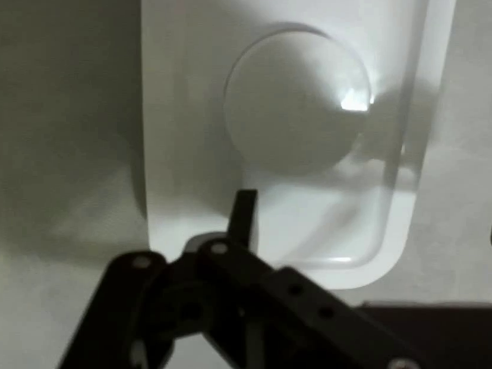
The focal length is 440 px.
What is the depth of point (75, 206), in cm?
19.4
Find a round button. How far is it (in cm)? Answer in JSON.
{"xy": [299, 93], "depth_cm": 18.4}
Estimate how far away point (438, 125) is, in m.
0.204
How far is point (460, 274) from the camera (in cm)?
23.7
